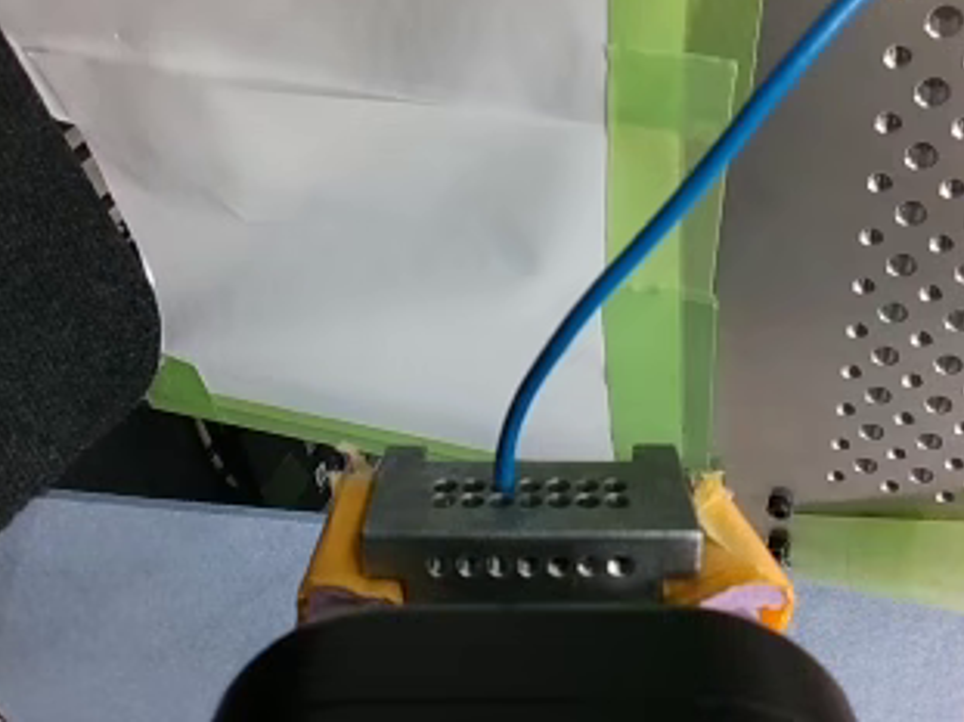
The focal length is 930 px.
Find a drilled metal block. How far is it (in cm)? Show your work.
Pixel: (587, 537)
Edge pixels: (367, 523), (695, 523)
Apparent size = 695 − 367 = 328 px
True size ≈ 4.3 cm
Distance from the camera = focal length × true size / apparent size = 930 × 4.3 / 328 = 12.2 cm
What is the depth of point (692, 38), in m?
0.266
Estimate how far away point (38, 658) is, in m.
0.617
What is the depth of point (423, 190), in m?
0.352
